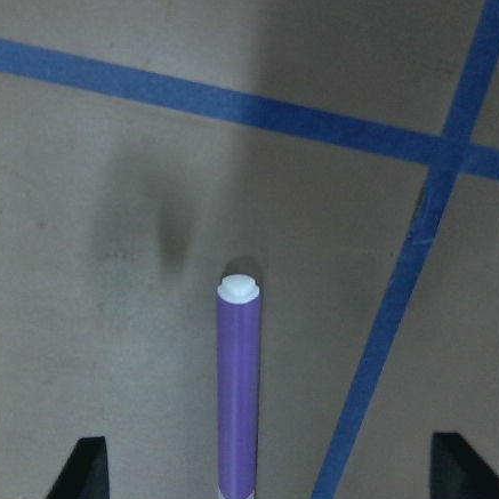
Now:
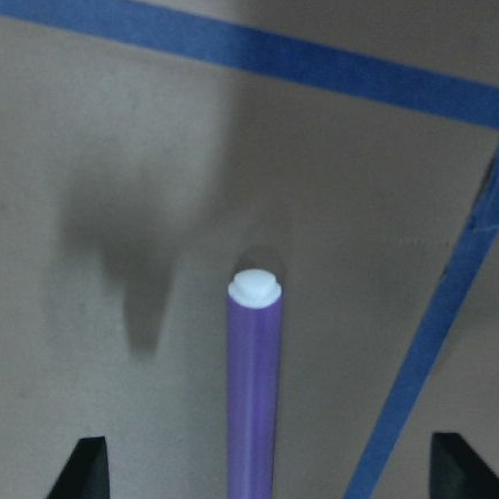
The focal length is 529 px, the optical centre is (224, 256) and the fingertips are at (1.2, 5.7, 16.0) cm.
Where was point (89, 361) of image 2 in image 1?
[105, 352]
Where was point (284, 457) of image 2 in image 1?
[267, 437]
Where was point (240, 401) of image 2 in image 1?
[228, 384]
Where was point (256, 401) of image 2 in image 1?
[241, 383]
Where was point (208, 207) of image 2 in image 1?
[202, 225]
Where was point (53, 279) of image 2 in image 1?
[78, 282]
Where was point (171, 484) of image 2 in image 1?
[171, 462]
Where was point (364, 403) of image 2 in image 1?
[333, 389]
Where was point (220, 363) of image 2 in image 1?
[212, 353]
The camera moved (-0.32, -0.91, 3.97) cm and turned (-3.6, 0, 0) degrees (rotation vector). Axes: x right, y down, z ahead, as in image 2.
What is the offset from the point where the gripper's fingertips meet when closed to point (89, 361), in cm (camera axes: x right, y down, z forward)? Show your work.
Match in image 1: (105, 352)
Lens distortion: small
Corrected for the turn = (105, 352) rotated by (3.6, 0, 0) degrees = (106, 318)
Parallax in y = 318 - 361 = -43 px
Pixels from centre = 318 - 256 = 62 px
Depth = (focal length · move down - pixels from centre · move ahead) / parallax = (529 · (-0.91) - 62 · 3.97) / (-43) = (-481.39 - 246.14) / (-43) = -727.53 / (-43) = 16.9 cm
Right of the camera = (x - centre x) · depth / focal length = (89 - 224) · 16.9 / 529 = -4.3 cm
Down from the camera = (y - centre y) · depth / focal length = (361 - 256) · 16.9 / 529 = 3.4 cm
From the fingertips = (right, down, depth) - fingertips = (-4.3, 3.4, 16.9) - (1.2, 5.7, 16.0) = (-5.5, -2.3, 0.9) cm
Between the fingers? no
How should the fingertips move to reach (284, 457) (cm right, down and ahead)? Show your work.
Match in image 1: (267, 437)
Lens distortion: small
Corrected for the turn = (267, 437) rotated by (3.6, 0, 0) degrees = (266, 401)
Parallax in y = 401 - 457 = -56 px
Pixels from centre = 401 - 256 = 145 px
Depth = (focal length · move down - pixels from centre · move ahead) / parallax = (529 · (-0.91) - 145 · 3.97) / (-56) = (-481.39 - 575.65) / (-56) = -1057.04 / (-56) = 18.9 cm
Right of the camera = (x - centre x) · depth / focal length = (284 - 224) · 18.9 / 529 = 2.1 cm
Down from the camera = (y - centre y) · depth / focal length = (457 - 256) · 18.9 / 529 = 7.2 cm
From the fingertips = (right, down, depth) - fingertips = (2.1, 7.2, 18.9) - (1.2, 5.7, 16.0) = (0.9, 1.5, 2.9) cm
Between the fingers? no
